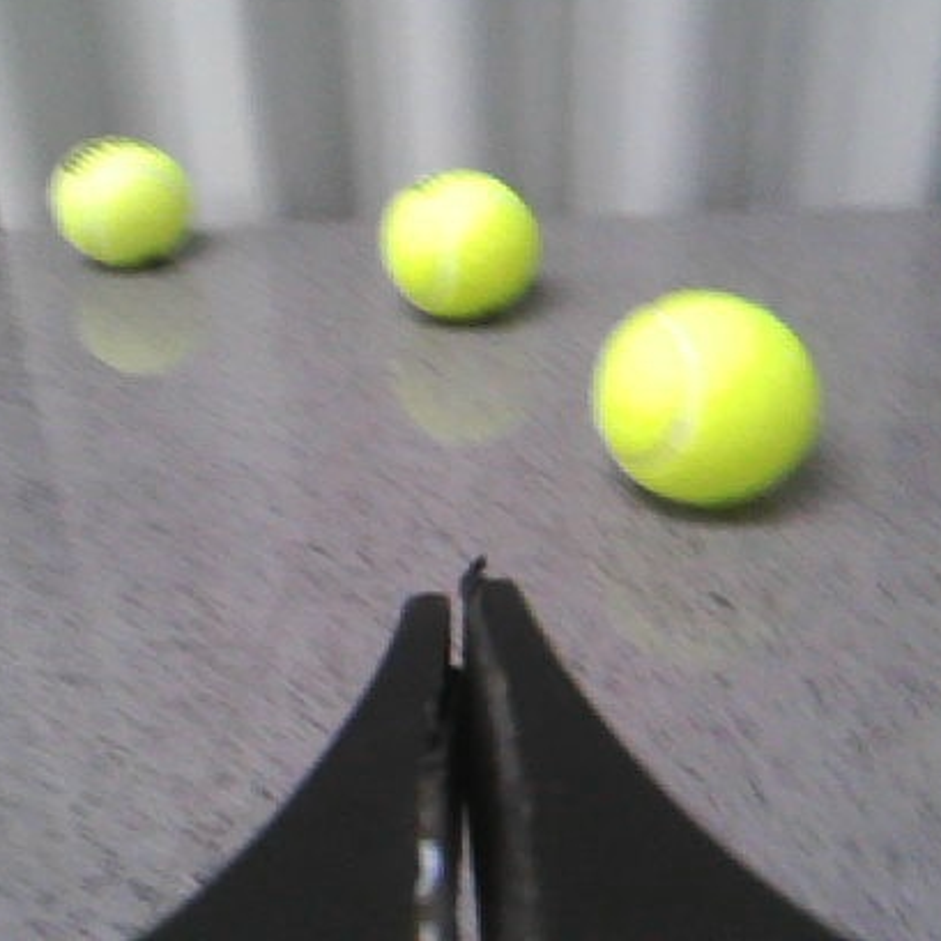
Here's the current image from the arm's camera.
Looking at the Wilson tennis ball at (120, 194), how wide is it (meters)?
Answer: Best guess: 0.068 m.
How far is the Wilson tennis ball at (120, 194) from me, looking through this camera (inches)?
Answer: 22.4 in, roughly.
